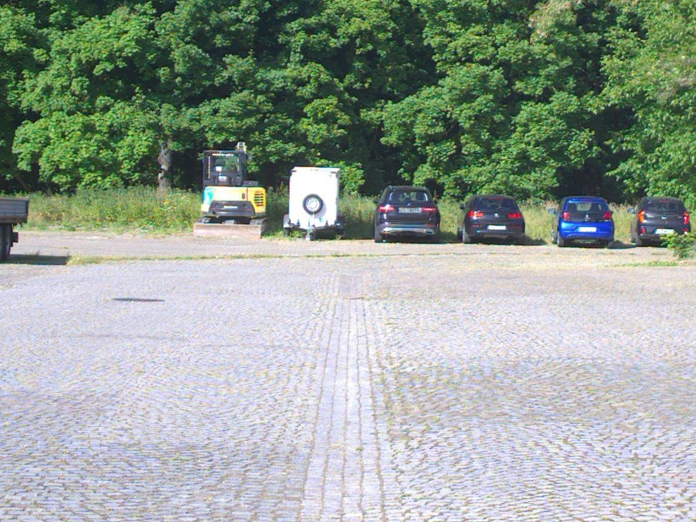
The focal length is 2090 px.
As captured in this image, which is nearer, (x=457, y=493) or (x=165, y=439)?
(x=457, y=493)

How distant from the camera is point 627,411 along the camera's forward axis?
14341 mm

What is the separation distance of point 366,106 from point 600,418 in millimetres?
59758

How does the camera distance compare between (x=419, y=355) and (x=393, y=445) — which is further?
(x=419, y=355)

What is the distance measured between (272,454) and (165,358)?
248 inches

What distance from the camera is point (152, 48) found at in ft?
231

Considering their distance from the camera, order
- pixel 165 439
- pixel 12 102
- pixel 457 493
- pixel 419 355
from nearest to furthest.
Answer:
pixel 457 493, pixel 165 439, pixel 419 355, pixel 12 102

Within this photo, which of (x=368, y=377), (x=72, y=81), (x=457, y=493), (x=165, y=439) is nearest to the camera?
(x=457, y=493)

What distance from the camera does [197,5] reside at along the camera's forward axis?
2815 inches

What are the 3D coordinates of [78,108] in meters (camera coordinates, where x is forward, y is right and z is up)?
(71.51, -9.21, 5.16)

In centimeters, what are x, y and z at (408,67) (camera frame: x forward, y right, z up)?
(7401, 214, 681)

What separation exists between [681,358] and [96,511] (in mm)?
9675

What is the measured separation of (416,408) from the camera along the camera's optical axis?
14.9 metres

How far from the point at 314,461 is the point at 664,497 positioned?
7.83 feet

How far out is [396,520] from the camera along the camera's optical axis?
32.7ft

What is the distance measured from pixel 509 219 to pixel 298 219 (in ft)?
20.0

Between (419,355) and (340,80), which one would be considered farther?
(340,80)

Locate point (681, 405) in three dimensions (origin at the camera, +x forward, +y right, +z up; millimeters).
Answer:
(14712, 2353, -1011)

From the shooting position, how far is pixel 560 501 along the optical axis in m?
10.3

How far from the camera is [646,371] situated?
57.1ft

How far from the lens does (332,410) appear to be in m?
14.9

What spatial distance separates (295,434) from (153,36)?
57873 millimetres

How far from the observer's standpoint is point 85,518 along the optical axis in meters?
9.67
